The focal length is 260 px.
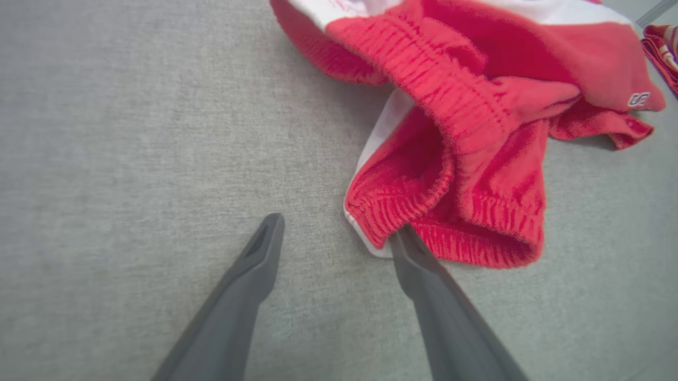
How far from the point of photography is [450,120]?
77mm

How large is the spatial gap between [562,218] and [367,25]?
149 millimetres

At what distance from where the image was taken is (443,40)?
0.273ft

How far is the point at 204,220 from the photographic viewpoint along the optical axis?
0.308ft

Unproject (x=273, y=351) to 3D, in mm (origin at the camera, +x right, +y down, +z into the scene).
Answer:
(-22, 57, 88)

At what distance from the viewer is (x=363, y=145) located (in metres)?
0.123

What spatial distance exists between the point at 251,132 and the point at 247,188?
0.025 m

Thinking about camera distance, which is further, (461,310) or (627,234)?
(627,234)

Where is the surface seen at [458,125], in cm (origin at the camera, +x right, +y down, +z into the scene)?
(3.6, -1.8, 7.7)

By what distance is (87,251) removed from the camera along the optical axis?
0.269 ft

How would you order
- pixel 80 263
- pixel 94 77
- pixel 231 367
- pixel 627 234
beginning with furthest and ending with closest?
pixel 627 234, pixel 94 77, pixel 80 263, pixel 231 367

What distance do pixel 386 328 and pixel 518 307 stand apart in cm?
6.7

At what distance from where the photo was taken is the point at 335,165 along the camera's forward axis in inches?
4.57

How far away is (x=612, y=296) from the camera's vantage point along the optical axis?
5.36 inches

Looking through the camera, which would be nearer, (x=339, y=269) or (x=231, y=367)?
(x=231, y=367)

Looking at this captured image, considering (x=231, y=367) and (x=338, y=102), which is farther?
(x=338, y=102)

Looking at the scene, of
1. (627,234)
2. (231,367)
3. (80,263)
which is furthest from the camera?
(627,234)

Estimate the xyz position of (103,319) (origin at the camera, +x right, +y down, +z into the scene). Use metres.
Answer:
(-0.075, 0.042, 0.079)

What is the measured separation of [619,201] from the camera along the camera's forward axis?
162 millimetres

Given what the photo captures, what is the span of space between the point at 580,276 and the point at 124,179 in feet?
0.712

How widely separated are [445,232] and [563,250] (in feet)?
0.284

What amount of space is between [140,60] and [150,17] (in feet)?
0.097

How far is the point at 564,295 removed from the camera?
0.417 ft
